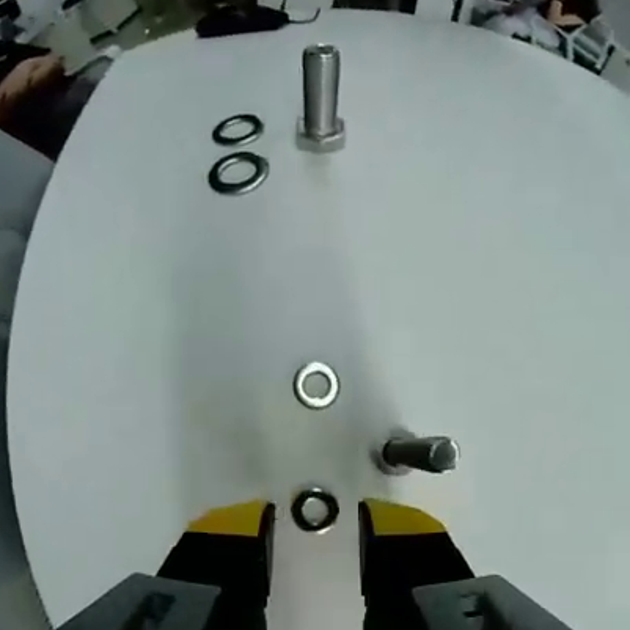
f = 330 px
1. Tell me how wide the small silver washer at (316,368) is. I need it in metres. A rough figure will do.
around 0.02 m
